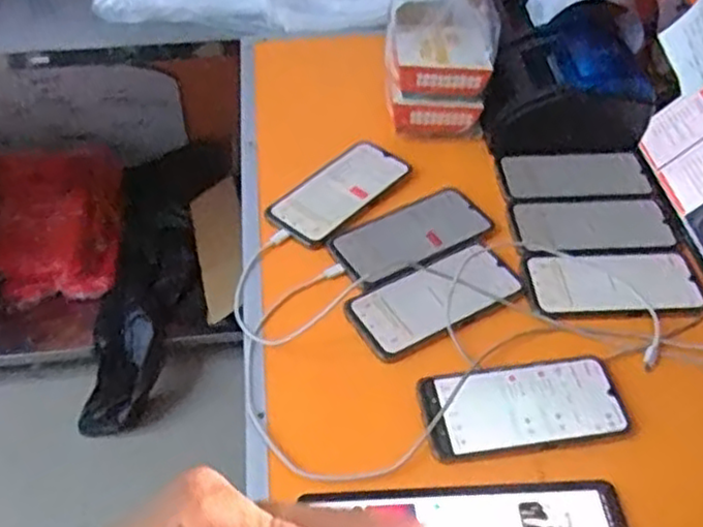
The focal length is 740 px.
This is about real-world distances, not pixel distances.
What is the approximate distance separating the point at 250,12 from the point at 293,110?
15.4cm

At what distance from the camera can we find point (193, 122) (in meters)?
2.04

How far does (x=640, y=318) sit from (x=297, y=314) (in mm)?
325

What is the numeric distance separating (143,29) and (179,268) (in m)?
0.73

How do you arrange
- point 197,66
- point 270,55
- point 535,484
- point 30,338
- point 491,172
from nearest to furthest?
1. point 535,484
2. point 491,172
3. point 270,55
4. point 30,338
5. point 197,66

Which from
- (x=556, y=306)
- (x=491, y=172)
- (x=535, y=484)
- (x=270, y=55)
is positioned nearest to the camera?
(x=535, y=484)

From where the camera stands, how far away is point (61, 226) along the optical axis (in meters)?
1.67

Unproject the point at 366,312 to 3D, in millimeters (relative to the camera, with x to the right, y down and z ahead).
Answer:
(14, 47, 703)

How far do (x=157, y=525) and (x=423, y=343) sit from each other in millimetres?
500

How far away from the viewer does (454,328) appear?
2.254 feet

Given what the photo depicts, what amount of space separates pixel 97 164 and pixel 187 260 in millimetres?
357

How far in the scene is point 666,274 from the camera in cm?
72.8

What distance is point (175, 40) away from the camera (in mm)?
1068

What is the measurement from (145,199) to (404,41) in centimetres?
108.2

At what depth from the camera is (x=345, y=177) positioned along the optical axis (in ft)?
2.70

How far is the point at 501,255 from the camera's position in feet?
2.44

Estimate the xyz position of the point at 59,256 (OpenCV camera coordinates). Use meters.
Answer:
(-0.659, -0.015, 1.648)

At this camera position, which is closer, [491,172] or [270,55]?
[491,172]

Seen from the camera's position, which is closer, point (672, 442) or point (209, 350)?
point (672, 442)

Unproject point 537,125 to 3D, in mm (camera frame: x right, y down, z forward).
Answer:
(210, -157, 840)

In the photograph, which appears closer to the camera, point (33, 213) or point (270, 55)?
point (270, 55)

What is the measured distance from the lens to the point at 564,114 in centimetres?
83.1

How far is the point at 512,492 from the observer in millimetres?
582
